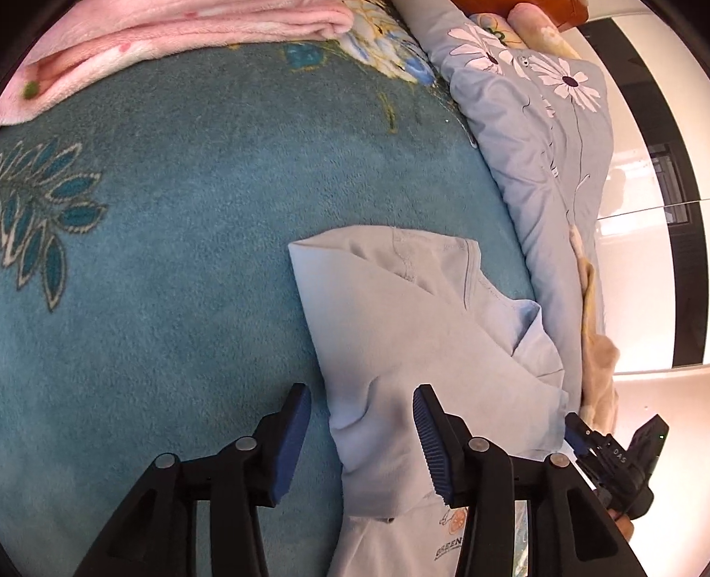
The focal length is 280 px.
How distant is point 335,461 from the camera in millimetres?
120

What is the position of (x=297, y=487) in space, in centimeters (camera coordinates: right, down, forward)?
(-2.8, 9.1, 10.5)

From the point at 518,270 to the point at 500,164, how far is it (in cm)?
13.2

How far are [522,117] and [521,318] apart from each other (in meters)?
0.272

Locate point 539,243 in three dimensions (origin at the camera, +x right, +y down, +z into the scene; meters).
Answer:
(0.226, -0.061, 0.290)

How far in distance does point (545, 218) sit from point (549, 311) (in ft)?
0.406

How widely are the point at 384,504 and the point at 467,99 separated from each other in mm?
399

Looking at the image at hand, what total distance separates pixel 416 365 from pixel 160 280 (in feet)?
0.407

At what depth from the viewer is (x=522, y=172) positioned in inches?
10.76

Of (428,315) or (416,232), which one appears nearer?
(428,315)

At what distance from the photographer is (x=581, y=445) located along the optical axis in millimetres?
221

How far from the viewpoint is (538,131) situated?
343 mm

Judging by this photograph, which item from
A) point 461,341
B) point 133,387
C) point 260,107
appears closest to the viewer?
point 133,387

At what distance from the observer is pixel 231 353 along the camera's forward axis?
0.336 feet

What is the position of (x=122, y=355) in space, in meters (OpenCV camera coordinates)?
(-0.086, 0.022, 0.075)

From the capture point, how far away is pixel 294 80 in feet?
0.490

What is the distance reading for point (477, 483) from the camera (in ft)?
0.181

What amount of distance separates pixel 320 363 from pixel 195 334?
0.182 feet

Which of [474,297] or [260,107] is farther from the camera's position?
[474,297]

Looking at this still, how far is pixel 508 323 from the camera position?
0.853ft

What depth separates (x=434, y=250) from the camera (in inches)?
7.09

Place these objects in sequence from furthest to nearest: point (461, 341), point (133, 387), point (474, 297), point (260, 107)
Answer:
1. point (474, 297)
2. point (461, 341)
3. point (260, 107)
4. point (133, 387)

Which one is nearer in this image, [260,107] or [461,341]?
[260,107]
